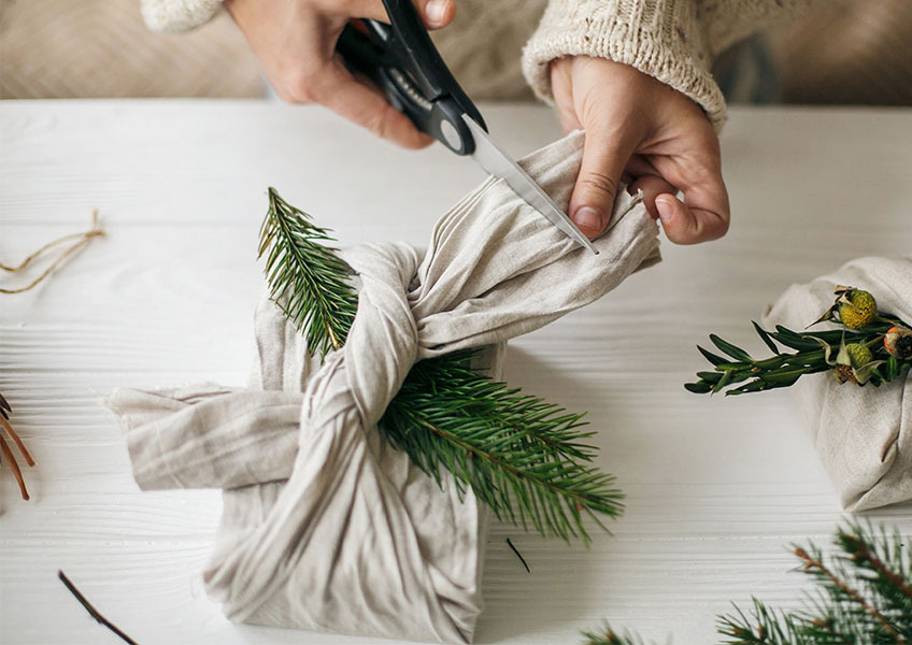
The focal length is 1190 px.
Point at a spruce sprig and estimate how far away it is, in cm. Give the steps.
Location: (446, 401)
Endpoints: (262, 240), (601, 527)
Size in pixels = √((601 − 262)² + (527 − 240)²) = 444 px
Actual size ≈ 22.2 cm
Distance = focal length × actual size / size in pixels = 1190 × 22.2 / 444 = 59.5 cm
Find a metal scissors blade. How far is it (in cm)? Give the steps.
Location: (522, 182)
Endpoints: (462, 119), (597, 254)
Size in pixels = √((597 − 462)² + (254 − 119)²) = 191 px
Actual size ≈ 10.2 cm
Distance = focal length × actual size / size in pixels = 1190 × 10.2 / 191 = 63.5 cm
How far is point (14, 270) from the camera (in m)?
0.737
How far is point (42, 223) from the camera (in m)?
0.771
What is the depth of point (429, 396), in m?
0.599
